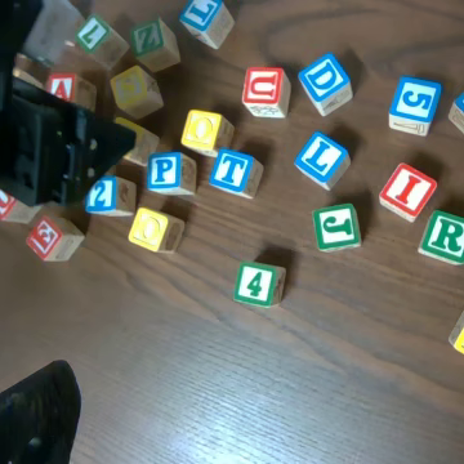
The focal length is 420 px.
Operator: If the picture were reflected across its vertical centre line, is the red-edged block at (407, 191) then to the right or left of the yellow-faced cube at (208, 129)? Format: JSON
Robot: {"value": "left"}
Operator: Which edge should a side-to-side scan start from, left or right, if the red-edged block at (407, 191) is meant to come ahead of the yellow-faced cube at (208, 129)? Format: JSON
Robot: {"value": "right"}
